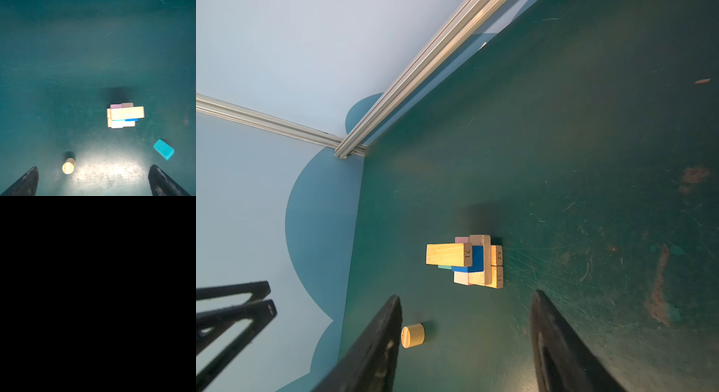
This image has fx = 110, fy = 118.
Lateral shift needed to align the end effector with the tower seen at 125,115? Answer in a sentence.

The arm's lateral step to align the jaws with the tower seen at 125,115 is 3.0 in to the right.

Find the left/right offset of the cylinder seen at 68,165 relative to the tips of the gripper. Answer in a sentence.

To be in line with the cylinder seen at 68,165, the fingertips should slide 2.6 in to the left.

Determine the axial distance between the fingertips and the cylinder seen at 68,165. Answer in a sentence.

Along where the gripper points, the separation between its tips and the cylinder seen at 68,165 is 5.4 in.

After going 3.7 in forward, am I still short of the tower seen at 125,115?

Yep.

